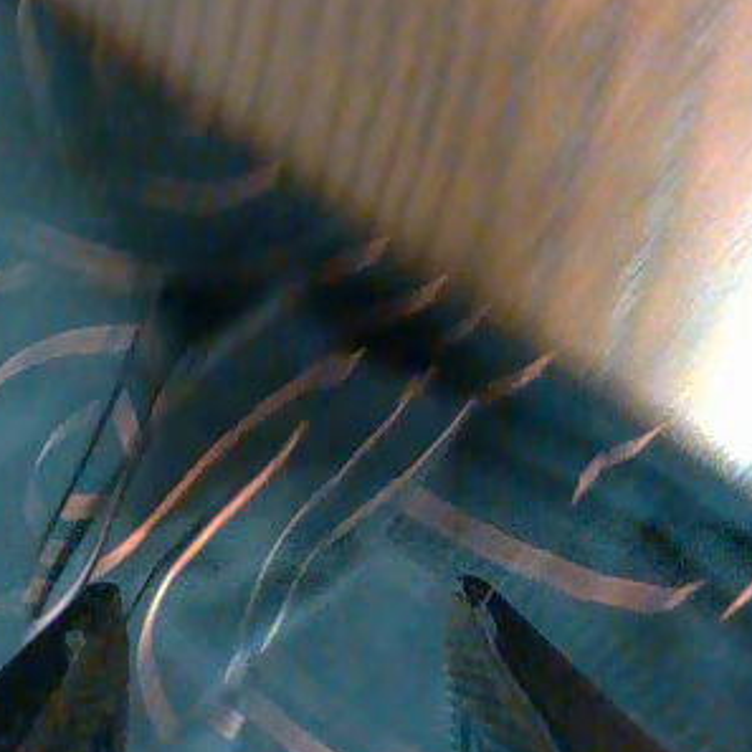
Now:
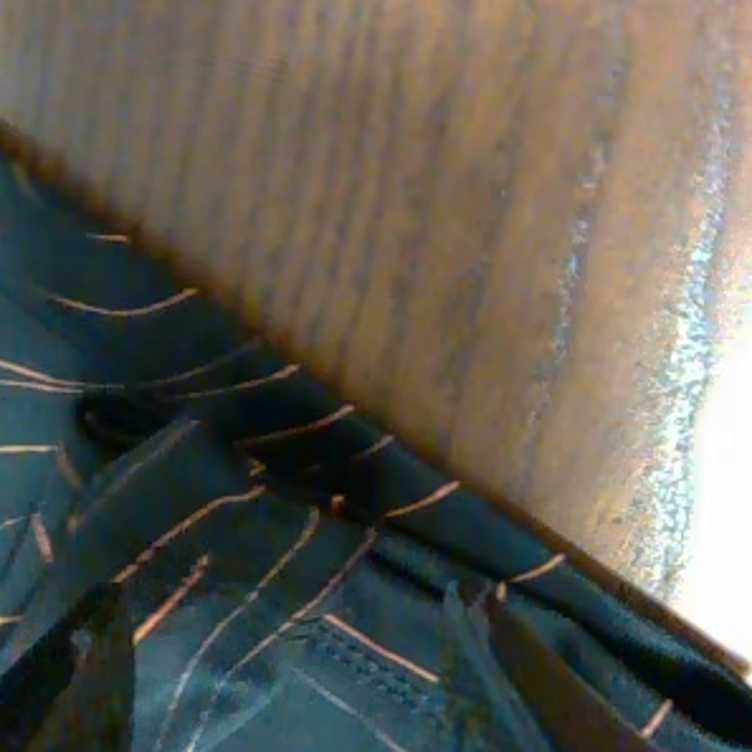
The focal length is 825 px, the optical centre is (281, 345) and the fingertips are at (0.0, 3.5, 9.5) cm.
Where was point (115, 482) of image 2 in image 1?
[201, 362]
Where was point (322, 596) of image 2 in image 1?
[408, 476]
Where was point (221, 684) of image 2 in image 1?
[306, 564]
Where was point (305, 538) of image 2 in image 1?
[393, 416]
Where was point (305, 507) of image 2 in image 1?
[397, 382]
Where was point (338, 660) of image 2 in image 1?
[424, 540]
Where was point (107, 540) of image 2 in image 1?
[194, 420]
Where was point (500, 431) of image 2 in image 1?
[598, 299]
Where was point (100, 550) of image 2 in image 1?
[185, 431]
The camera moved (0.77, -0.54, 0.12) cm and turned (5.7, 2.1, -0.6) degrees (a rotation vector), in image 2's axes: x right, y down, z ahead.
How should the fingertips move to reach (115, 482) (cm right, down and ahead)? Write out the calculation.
In image 1: (201, 362)
Lens distortion: small
Corrected for the turn = (201, 362) rotated by (-5.7, -2.1, 0.6) degrees = (169, 444)
Disparity in x = 169 − 115 = 54 px
Pixels from centre = 169 − 281 = -112 px
Depth = (focal length × move right − pixels from centre × move ahead) / disparity = (825 × 0.77 − (-112) × 0.12) / 54 = (635.25 − (-13.44)) / 54 = 648.69 / 54 = 12.0 cm
Right of the camera = (x − centre x) × depth / focal length = (115 − 281) × 12.0 / 825 = -2.4 cm
Down from the camera = (y − centre y) × depth / focal length = (482 − 345) × 12.0 / 825 = 2.0 cm
Offset = (right, down, depth) − fingertips = (-2.4, 2.0, 12.0) − (0.0, 3.5, 9.5) = (-2.4, -1.5, 2.5) cm
Is that point where the fingertips would close? no
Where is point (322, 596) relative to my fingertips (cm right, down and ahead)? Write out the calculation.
In image 1: (408, 476)
Lens distortion: small
Corrected for the turn = (408, 476) rotated by (-5.7, -2.1, 0.6) degrees = (378, 562)
Disparity in x = 378 − 322 = 56 px
Pixels from centre = 378 − 281 = 97 px
Depth = (focal length × move right − pixels from centre × move ahead) / disparity = (825 × 0.77 − 97 × 0.12) / 56 = (635.25 − 11.64) / 56 = 623.61 / 56 = 11.1 cm
Right of the camera = (x − centre x) × depth / focal length = (322 − 281) × 11.1 / 825 = 0.6 cm
Down from the camera = (y − centre y) × depth / focal length = (596 − 345) × 11.1 / 825 = 3.4 cm
Offset = (right, down, depth) − fingertips = (0.6, 3.4, 11.1) − (0.0, 3.5, 9.5) = (0.6, -0.1, 1.6) cm
Is that point where the fingertips would close? no
